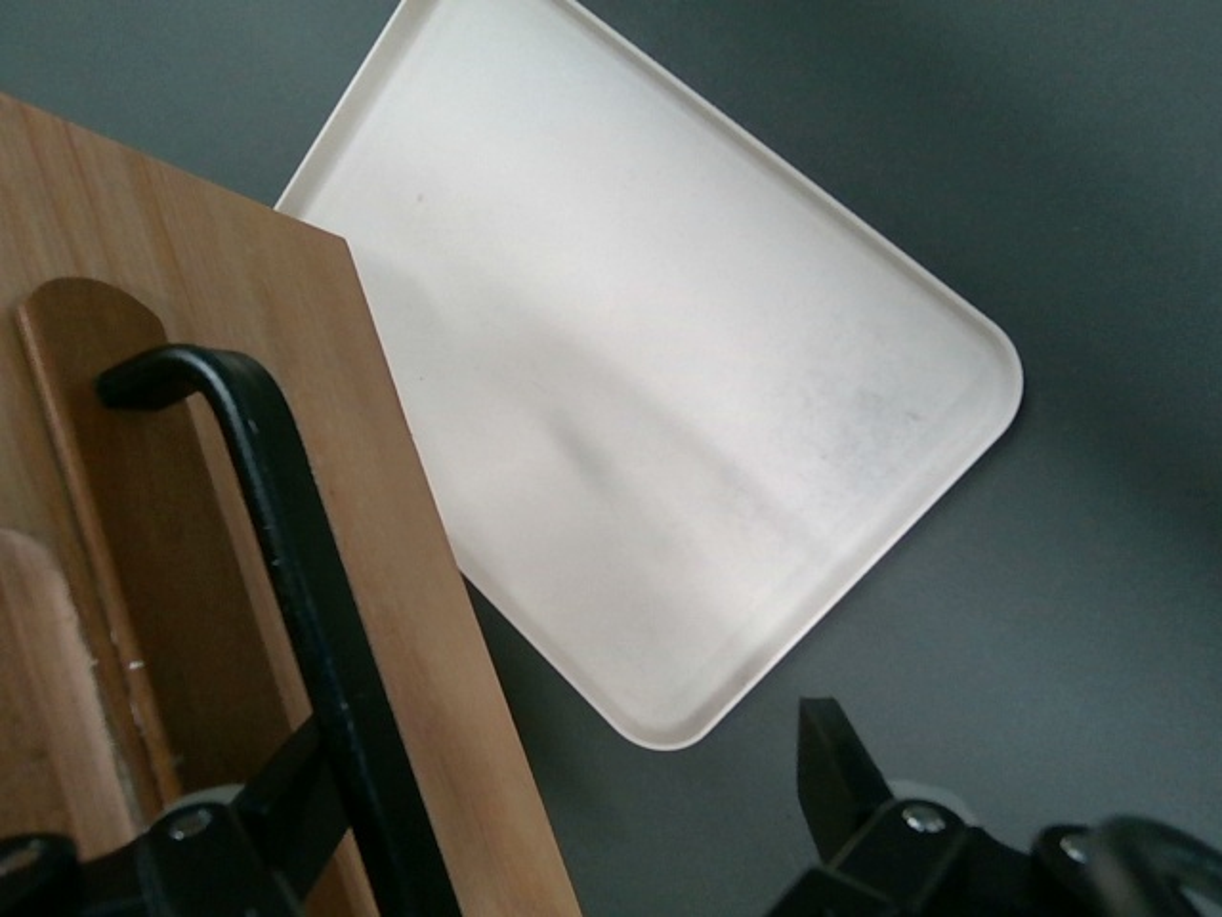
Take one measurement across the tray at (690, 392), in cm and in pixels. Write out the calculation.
Real size ≈ 38.4 cm
Edges: (353, 82), (857, 578)
Apparent size = sqrt((857 - 353)^2 + (578 - 82)^2) = 707 px
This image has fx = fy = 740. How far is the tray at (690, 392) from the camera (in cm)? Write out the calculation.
Distance = focal length * real size / apparent size = 740 * 38.4 / 707 = 40.2 cm
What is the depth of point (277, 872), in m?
0.11
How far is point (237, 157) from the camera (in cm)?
44.9
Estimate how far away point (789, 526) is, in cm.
36.2
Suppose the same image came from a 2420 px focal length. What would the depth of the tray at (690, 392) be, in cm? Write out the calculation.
Distance = focal length * real size / apparent size = 2420 * 38.4 / 707 = 131.4 cm
